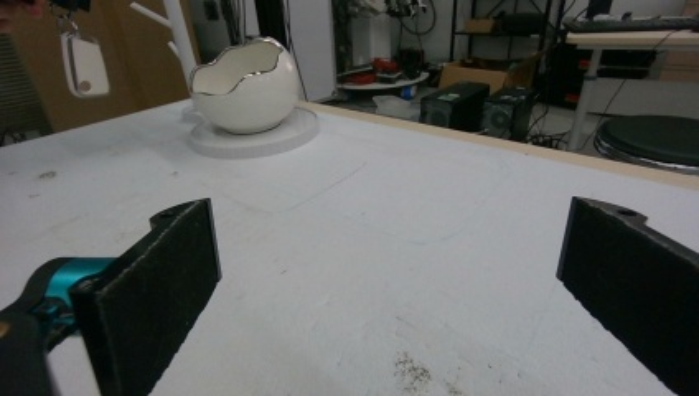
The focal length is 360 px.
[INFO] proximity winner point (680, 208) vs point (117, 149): point (680, 208)
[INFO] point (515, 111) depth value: 155.5 centimetres
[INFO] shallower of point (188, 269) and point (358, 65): point (188, 269)
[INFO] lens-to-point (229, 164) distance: 40.6 centimetres
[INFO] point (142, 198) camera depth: 34.6 centimetres
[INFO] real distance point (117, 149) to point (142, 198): 17.8 centimetres
